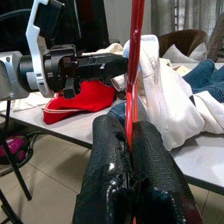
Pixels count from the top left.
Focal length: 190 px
Given pixel (147, 108) and pixel (203, 57), return the one closer to the camera.
(a) pixel (203, 57) (b) pixel (147, 108)
b
In this picture, how far from the camera is pixel (124, 63)?
(a) 55.9 cm (b) 25.5 cm (c) 82.8 cm (d) 37.7 cm
b
Would pixel (221, 88) be farther from the viewpoint than pixel (175, 136)?
(a) No (b) Yes
b
What is the distance between the camera and pixel (210, 108)?
(a) 15.8 cm (b) 31.5 cm
b
